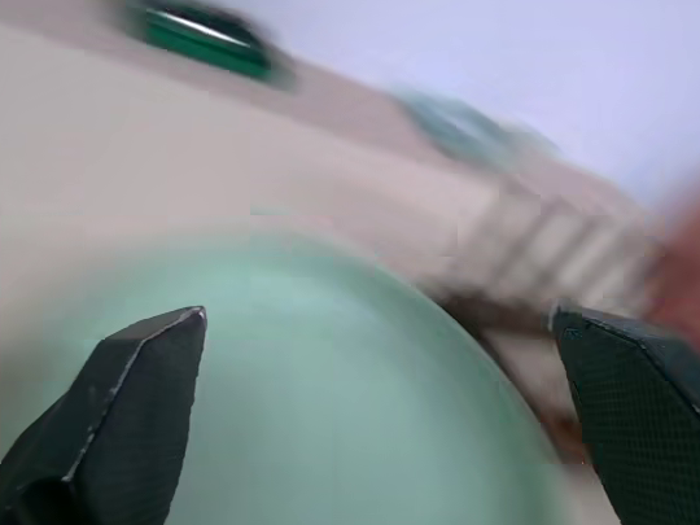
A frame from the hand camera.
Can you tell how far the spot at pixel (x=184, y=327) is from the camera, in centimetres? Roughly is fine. ~9 centimeters
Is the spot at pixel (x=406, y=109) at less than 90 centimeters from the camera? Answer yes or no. yes
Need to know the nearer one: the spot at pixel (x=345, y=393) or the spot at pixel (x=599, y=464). the spot at pixel (x=599, y=464)
